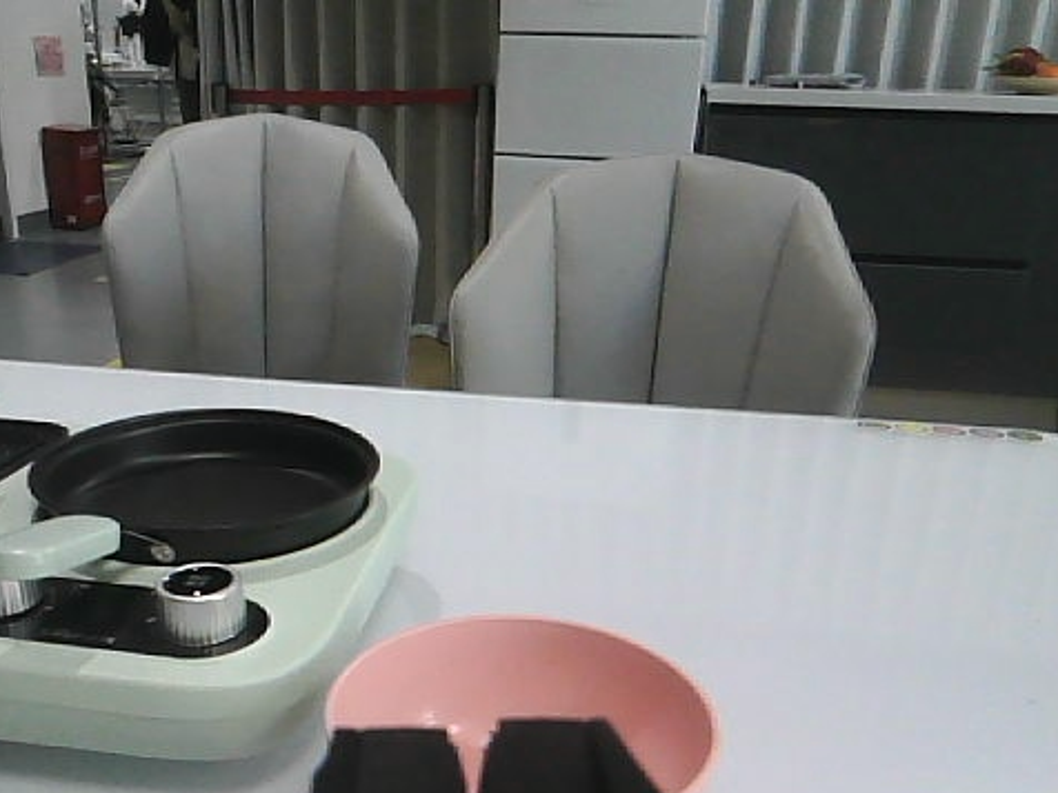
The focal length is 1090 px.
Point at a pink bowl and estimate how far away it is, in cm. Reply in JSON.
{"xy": [461, 676], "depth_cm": 42.4}
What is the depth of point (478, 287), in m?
1.278
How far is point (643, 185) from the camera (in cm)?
132.6
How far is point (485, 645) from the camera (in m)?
0.428
